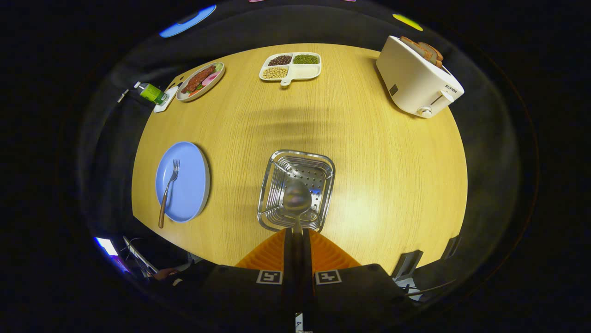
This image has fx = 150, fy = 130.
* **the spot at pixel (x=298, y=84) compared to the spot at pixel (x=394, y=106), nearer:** the spot at pixel (x=394, y=106)
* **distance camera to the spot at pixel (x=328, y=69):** 30.7 cm
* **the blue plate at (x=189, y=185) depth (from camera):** 28.5 cm
